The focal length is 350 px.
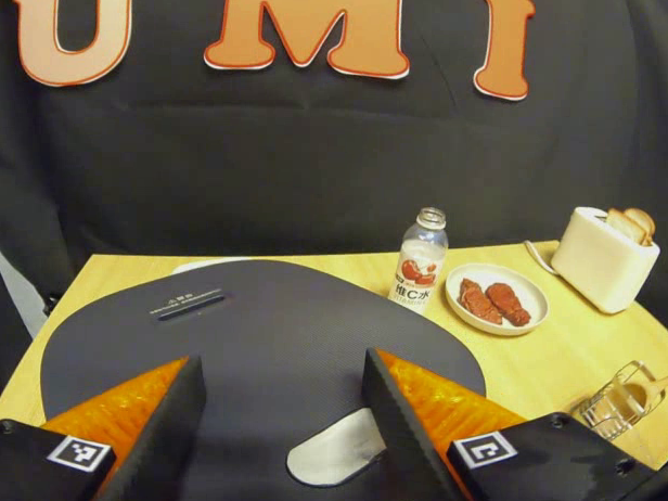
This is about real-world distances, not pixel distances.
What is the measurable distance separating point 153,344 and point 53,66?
646mm

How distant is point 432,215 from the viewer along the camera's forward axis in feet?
1.478

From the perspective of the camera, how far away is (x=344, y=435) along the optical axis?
13.5 cm

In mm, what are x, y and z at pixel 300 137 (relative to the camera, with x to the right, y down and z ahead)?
(-55, -227, 581)

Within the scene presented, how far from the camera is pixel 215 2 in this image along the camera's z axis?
15.66 inches

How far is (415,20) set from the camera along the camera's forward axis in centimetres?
47.5

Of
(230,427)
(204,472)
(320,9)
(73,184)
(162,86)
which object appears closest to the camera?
(204,472)

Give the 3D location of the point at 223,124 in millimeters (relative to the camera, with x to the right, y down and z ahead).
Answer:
(-187, -249, 541)

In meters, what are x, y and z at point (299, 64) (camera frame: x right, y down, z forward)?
(-0.046, -0.348, 0.495)

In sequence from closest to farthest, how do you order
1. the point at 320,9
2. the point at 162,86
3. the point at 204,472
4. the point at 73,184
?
1. the point at 204,472
2. the point at 320,9
3. the point at 162,86
4. the point at 73,184

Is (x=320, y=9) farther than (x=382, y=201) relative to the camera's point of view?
No

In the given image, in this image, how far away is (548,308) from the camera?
52.0 cm

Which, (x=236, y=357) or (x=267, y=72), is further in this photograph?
(x=267, y=72)

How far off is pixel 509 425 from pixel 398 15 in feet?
2.116

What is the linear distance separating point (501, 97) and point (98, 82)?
2.605 ft

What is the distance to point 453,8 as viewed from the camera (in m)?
0.467

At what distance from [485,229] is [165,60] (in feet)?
2.604

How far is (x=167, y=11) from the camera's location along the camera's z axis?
388 millimetres

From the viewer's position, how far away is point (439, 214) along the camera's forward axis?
453mm

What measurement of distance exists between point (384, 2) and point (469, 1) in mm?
187

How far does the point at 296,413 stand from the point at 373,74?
0.583 metres

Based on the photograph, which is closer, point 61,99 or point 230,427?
point 230,427

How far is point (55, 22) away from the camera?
335 mm
